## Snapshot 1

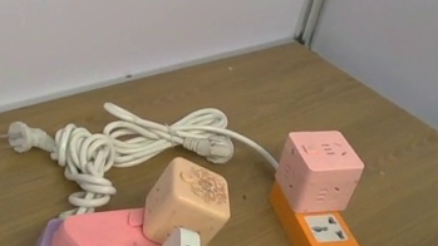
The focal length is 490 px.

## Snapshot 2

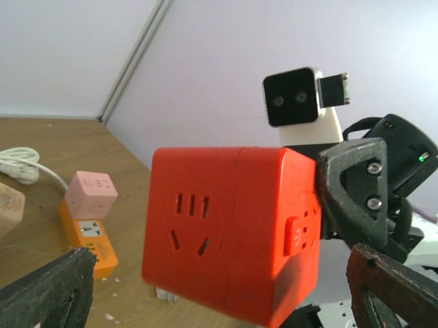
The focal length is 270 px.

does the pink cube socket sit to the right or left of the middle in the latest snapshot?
Left

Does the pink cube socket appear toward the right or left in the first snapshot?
Right

